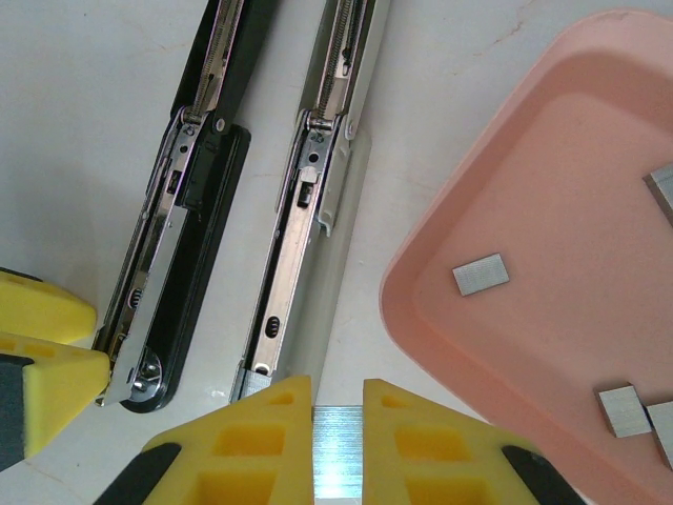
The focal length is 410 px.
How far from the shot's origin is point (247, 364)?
170 mm

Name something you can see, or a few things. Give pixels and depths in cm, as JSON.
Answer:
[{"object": "white bar", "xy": [317, 220], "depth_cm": 16.9}, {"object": "shallow pink tray", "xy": [547, 168], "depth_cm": 16.9}]

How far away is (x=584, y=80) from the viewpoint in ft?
0.522

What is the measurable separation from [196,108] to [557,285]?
174 mm

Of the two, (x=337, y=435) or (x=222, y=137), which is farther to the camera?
(x=222, y=137)

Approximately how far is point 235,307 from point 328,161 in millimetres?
87

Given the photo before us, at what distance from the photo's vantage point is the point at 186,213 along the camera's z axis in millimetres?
193

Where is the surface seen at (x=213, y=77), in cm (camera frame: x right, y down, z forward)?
(-5.5, -8.1, 18.9)

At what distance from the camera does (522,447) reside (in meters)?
0.064

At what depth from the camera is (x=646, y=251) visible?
156 millimetres

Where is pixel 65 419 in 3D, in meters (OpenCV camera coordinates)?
(-0.103, 0.064, 0.156)

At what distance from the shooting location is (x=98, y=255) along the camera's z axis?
23.0 centimetres

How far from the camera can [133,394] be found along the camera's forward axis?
0.205 metres

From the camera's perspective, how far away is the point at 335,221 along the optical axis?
0.611 ft

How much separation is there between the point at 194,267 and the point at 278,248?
0.190ft

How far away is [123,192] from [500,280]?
0.653 ft

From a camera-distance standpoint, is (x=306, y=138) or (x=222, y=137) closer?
(x=306, y=138)

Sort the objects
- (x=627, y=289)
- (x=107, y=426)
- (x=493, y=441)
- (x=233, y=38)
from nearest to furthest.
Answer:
1. (x=493, y=441)
2. (x=627, y=289)
3. (x=233, y=38)
4. (x=107, y=426)
